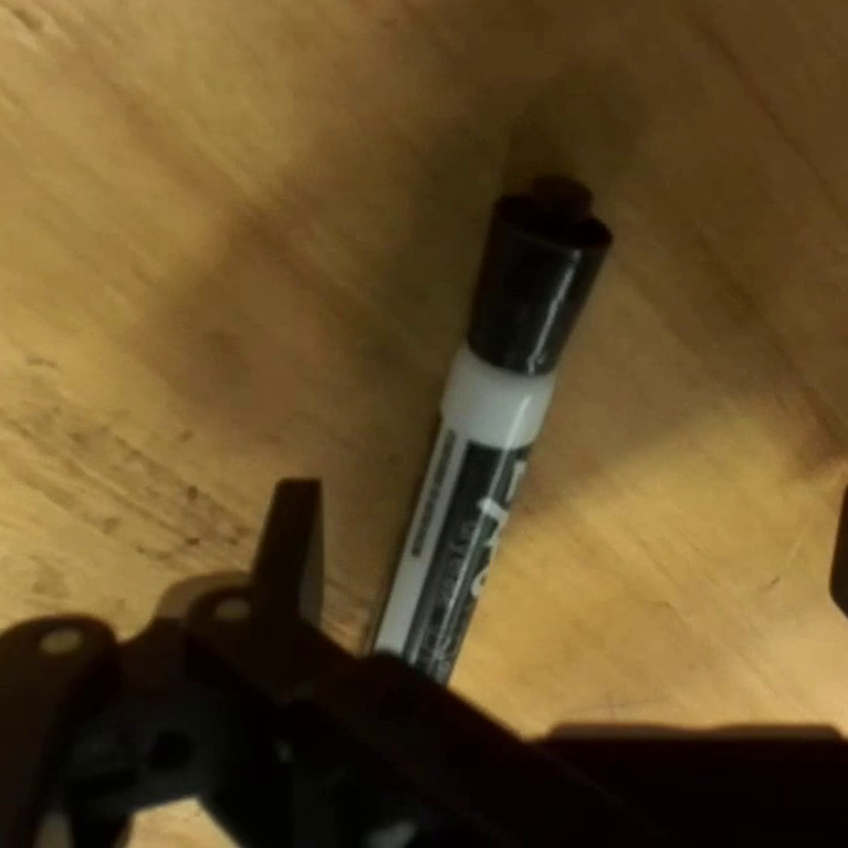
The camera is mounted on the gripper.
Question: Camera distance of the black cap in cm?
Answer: ~13.6 centimeters

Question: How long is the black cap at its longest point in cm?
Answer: ~3.0 centimeters

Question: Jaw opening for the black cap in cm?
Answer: ~1.7 centimeters

